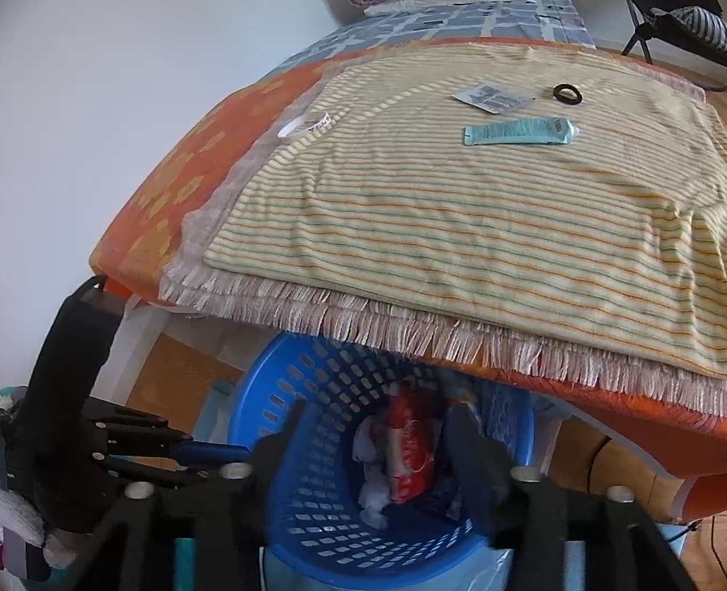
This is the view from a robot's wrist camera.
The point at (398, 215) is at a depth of 10.1 inches.
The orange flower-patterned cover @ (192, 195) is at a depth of 18.3 inches.
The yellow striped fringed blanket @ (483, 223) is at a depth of 8.8 inches.
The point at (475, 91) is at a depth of 12.9 inches.
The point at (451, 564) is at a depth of 6.1 inches.
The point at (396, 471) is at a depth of 15.2 inches.
